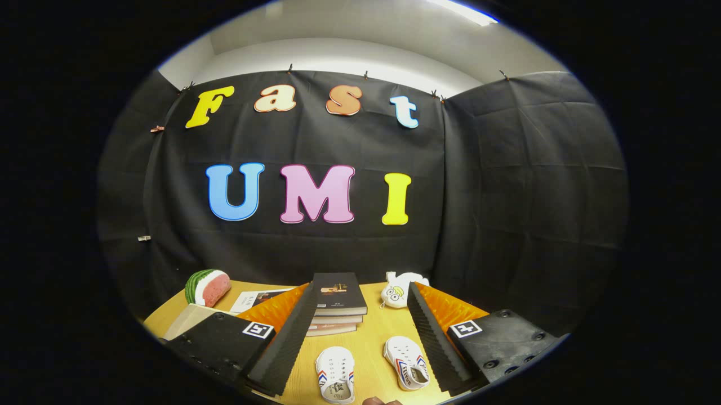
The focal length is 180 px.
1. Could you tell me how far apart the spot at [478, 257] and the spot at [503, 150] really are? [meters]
My estimate is 0.702 meters.
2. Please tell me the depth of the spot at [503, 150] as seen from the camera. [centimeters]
It's 74.9 centimeters away.
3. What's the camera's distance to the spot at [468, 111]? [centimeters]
Looks like 93.1 centimeters.
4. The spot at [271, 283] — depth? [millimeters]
About 836 millimeters.
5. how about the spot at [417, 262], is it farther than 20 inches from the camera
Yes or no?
Yes.
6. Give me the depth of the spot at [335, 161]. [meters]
0.911 meters or so.
